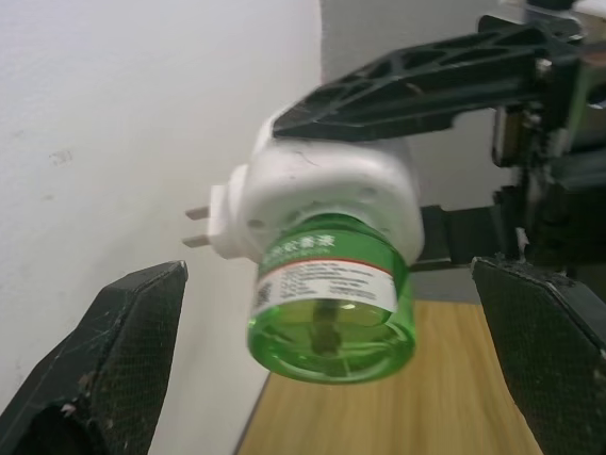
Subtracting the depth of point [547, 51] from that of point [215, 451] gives 193 mm.
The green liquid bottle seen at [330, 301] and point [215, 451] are 255 mm apart.
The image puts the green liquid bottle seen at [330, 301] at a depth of 96 mm.
